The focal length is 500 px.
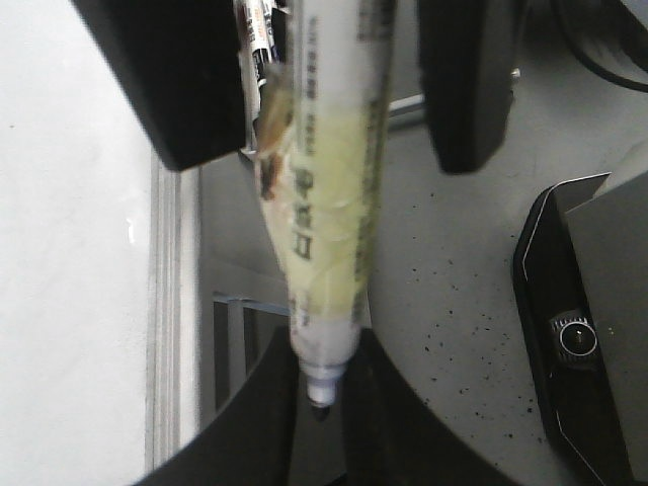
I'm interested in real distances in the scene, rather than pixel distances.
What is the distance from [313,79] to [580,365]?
2.707 ft

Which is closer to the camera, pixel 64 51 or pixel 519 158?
pixel 64 51

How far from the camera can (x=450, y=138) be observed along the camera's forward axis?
0.07m

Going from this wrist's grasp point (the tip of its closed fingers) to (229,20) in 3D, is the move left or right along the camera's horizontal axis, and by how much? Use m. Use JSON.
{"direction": "left", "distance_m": 0.019}

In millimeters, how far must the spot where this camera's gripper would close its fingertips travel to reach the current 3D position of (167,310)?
100

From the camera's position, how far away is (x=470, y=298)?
3.262ft

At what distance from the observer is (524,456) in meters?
0.91

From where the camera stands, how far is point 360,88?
0.248 ft

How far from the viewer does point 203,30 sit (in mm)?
97

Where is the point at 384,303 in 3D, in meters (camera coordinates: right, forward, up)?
(0.125, 1.050, -0.169)

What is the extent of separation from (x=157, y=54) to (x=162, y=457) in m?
0.15

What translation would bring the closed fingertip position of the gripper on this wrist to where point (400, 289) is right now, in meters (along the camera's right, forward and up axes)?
(0.159, 0.929, -0.106)

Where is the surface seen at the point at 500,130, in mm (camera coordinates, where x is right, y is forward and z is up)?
(29, 82, 15)

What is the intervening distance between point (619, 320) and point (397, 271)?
18.16 inches

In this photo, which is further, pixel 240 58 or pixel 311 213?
pixel 240 58

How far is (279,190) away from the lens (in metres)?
0.09

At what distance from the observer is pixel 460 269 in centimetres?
101.5

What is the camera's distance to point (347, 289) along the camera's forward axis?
9.8 cm

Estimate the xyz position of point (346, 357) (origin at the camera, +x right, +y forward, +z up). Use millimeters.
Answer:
(5, 106, -29)

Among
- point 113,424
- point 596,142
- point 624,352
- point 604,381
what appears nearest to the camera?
point 113,424

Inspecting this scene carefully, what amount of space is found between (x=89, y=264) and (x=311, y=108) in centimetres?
14.7

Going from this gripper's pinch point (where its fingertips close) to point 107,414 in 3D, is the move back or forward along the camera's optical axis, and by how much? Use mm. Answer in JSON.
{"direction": "forward", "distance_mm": 63}

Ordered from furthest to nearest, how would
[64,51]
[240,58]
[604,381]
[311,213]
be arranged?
[604,381] → [64,51] → [240,58] → [311,213]

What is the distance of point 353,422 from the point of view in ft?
0.31

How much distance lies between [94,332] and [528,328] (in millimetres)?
846

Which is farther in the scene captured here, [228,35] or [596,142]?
[596,142]

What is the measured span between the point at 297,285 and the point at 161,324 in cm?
11.5
